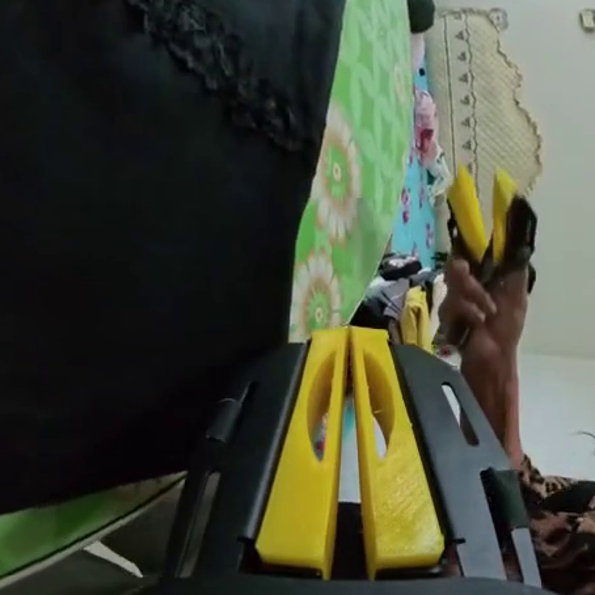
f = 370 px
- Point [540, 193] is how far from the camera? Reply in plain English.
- Looks like 2.39 metres.
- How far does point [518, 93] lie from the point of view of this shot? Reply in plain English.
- I'd estimate 2.22 metres.
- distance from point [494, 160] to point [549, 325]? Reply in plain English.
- I'd say 1.44 metres.
